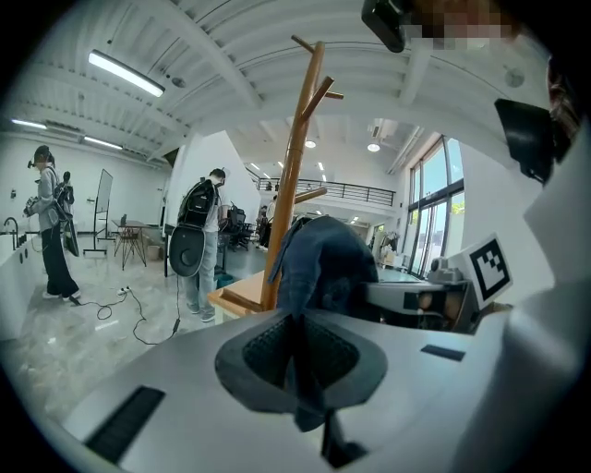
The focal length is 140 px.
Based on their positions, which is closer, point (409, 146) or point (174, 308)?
point (174, 308)

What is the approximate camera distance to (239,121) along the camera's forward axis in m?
1.786

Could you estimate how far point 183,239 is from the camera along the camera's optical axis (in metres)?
1.091

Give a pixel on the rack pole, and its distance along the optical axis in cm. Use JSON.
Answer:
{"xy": [291, 176], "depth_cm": 22.6}

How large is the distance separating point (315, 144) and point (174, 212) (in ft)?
20.098

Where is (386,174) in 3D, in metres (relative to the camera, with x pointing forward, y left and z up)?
(5.387, -4.197, 2.913)

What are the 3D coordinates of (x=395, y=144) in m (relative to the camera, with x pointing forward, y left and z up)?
(4.213, -4.015, 3.710)

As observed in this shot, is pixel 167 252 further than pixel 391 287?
Yes

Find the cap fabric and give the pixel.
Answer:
(300, 370)

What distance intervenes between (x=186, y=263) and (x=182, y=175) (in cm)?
202.9

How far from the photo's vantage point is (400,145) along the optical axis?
4144 mm

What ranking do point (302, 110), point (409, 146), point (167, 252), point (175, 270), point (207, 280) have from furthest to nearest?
point (409, 146), point (167, 252), point (207, 280), point (175, 270), point (302, 110)

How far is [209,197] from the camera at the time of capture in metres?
1.137

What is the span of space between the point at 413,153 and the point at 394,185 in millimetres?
1665

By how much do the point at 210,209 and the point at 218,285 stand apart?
1.093m

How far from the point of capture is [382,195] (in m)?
5.569

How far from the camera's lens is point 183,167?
6.731ft

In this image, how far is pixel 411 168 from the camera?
14.889ft

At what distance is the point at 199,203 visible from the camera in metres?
1.109
